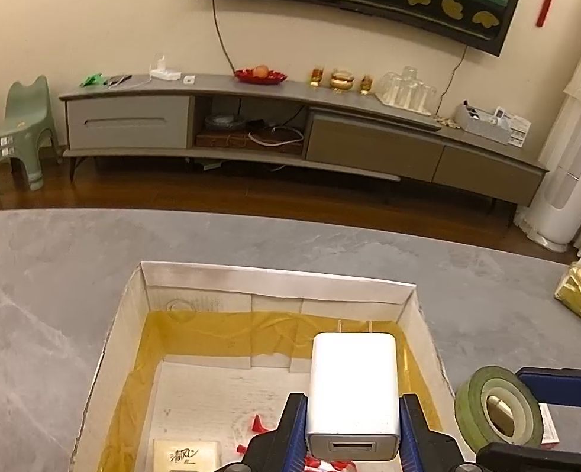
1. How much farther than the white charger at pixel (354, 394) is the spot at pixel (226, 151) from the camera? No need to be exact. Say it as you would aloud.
One thousand four hundred six millimetres.
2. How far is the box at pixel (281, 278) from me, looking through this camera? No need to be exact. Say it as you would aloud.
Two hundred seventy-one millimetres.
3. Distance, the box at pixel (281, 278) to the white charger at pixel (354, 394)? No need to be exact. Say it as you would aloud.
One hundred sixty-nine millimetres.
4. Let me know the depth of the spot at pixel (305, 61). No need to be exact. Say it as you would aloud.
One thousand five hundred ninety-five millimetres.
